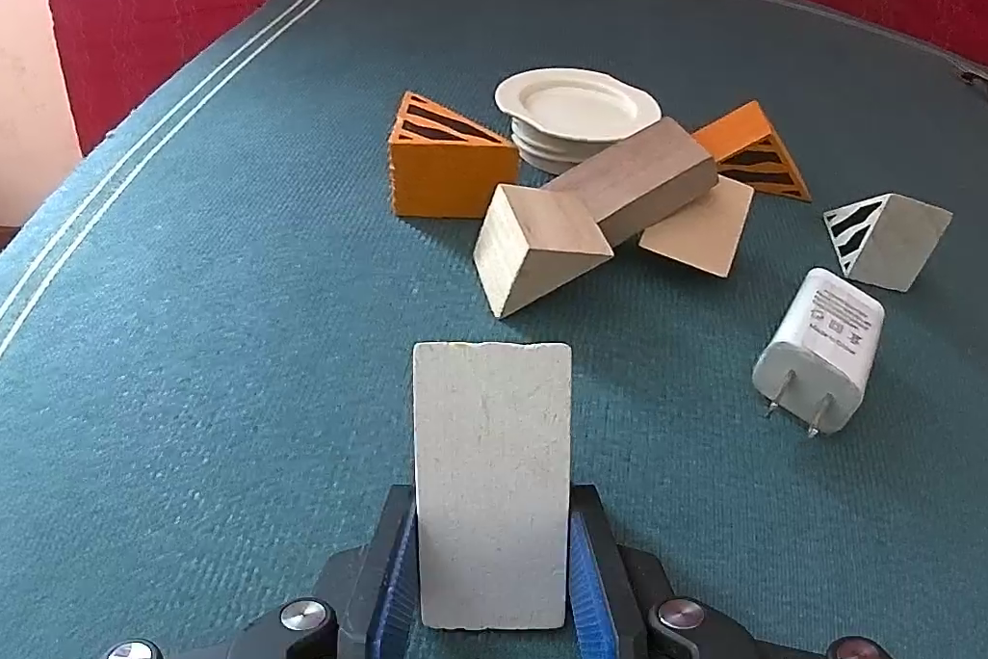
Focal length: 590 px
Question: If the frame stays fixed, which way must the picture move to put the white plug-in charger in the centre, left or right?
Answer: left

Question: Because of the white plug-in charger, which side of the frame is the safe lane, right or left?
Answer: left

